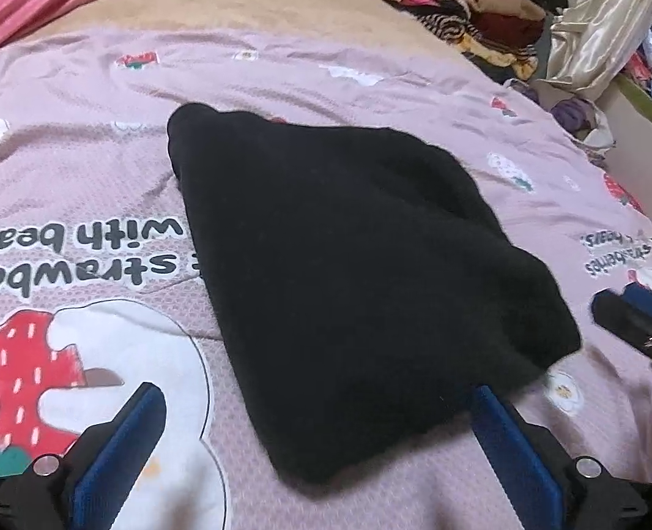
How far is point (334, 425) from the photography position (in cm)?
13.4

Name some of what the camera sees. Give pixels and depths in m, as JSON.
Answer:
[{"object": "folded black garment", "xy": [347, 275], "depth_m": 0.167}, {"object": "pink strawberry-print bedspread", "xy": [29, 189], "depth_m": 0.210}]

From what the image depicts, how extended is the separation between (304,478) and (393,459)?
0.166 feet

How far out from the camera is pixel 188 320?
0.19 metres

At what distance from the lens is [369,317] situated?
0.15m

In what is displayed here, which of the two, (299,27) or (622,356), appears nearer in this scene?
(622,356)

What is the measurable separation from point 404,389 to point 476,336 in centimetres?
4.7

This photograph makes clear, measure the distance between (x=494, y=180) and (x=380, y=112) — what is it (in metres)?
0.15

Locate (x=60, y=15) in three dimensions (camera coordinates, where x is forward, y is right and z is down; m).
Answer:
(0.595, -0.641, -0.627)

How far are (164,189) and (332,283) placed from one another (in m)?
0.15

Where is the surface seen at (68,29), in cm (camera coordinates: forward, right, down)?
(53.1, -52.6, -50.3)

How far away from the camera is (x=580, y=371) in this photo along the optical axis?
0.747ft

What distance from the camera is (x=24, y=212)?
0.651 ft

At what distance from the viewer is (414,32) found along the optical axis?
3.114 ft

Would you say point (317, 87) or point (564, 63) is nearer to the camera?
point (317, 87)

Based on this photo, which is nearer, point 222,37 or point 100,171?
point 100,171

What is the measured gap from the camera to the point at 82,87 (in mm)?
310

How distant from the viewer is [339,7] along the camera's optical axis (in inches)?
38.03
